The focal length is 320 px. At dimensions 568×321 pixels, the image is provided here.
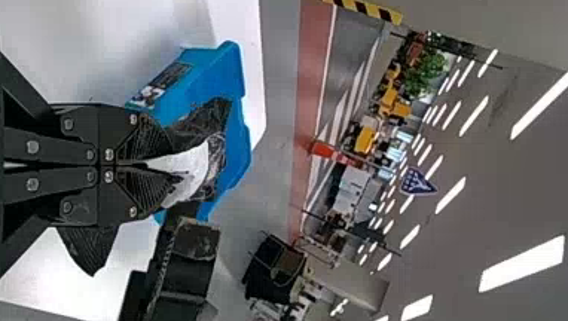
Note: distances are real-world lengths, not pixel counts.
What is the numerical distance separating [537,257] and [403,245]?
4140 millimetres

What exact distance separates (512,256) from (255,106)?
3.606 metres

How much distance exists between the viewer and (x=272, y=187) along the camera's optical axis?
428.6cm

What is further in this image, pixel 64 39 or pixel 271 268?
pixel 271 268

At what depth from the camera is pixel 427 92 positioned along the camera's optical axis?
10.358 metres

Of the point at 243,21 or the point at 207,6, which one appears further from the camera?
the point at 243,21

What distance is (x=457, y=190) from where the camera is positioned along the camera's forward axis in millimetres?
5605

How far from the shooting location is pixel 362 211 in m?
9.830

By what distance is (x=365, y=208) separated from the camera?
982.7cm

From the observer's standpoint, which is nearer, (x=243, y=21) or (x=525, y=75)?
(x=243, y=21)

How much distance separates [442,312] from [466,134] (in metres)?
3.860

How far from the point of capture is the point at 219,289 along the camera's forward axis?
3.921 metres

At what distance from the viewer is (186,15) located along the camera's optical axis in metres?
0.447

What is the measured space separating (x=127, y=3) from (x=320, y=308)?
8781 millimetres

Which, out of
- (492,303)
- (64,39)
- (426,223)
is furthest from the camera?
(426,223)

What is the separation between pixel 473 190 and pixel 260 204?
3.311 meters

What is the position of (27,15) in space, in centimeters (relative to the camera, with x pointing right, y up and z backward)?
(-22.4, 12.7, -27.3)

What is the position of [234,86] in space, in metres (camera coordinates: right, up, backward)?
(-0.081, 0.119, -0.519)

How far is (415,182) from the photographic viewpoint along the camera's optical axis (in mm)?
4708

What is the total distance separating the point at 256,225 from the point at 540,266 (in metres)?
2.957

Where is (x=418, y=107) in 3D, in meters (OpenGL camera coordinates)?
(4.319, 1.699, -10.498)

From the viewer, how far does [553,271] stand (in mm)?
2638

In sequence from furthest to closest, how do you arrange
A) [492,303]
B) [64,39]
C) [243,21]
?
[492,303], [243,21], [64,39]
